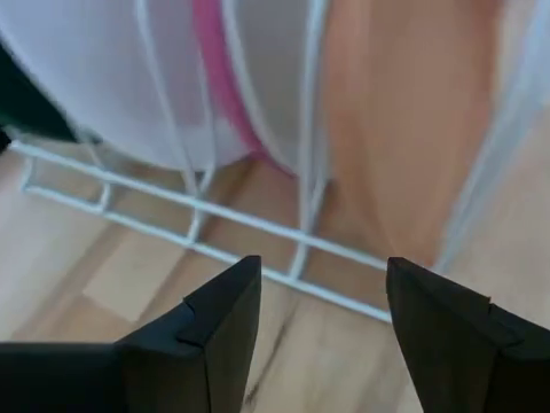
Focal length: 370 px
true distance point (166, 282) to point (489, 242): 204 millimetres.
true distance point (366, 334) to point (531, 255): 114 millimetres.
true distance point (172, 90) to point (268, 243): 112 millimetres.
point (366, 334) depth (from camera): 207 millimetres.
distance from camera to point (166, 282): 236 millimetres.
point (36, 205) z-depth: 277 millimetres.
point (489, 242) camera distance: 226 millimetres.
